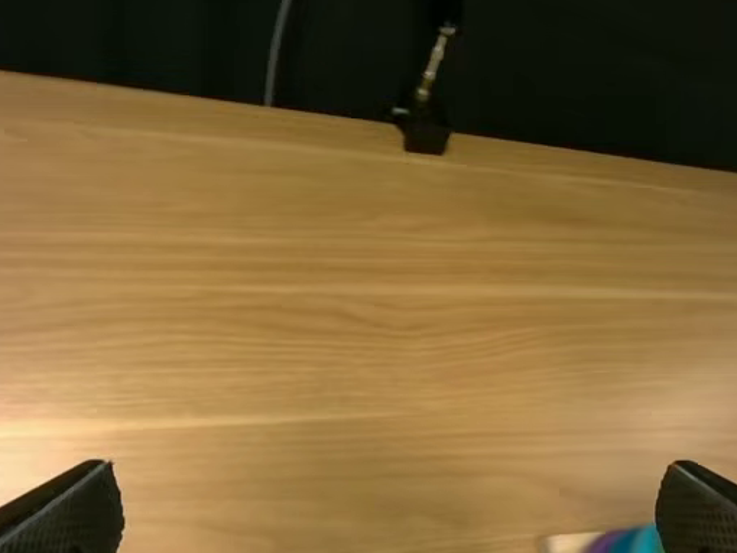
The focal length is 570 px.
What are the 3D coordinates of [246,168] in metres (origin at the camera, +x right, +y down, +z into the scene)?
(-0.108, -0.096, 0.508)

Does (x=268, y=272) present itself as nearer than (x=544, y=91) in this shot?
Yes

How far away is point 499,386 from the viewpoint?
419mm

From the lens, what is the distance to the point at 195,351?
0.371 metres

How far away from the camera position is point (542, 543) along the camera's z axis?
1.121 ft

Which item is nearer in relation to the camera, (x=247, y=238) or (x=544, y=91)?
(x=247, y=238)

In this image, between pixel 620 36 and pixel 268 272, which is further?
pixel 620 36

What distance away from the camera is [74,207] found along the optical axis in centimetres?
42.5

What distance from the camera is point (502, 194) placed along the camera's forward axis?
592 mm

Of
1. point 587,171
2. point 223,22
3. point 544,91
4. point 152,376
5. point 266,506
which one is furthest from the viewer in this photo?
point 544,91

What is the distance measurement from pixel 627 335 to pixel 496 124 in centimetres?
38.6

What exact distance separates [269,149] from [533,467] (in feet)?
1.175

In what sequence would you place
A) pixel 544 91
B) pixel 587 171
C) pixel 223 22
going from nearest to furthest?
pixel 223 22, pixel 587 171, pixel 544 91

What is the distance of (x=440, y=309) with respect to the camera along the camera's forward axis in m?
0.455

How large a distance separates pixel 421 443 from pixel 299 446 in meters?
0.081

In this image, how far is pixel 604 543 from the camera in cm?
31.6

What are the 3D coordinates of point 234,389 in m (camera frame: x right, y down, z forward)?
(-0.085, 0.072, 0.360)

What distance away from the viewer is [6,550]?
0.062m

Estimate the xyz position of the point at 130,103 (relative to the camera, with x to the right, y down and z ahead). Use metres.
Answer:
(-0.218, -0.159, 0.526)

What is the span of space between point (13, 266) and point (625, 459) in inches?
17.61

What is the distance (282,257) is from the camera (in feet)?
1.469

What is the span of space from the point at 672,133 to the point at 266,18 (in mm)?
604

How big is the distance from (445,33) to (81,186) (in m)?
0.362
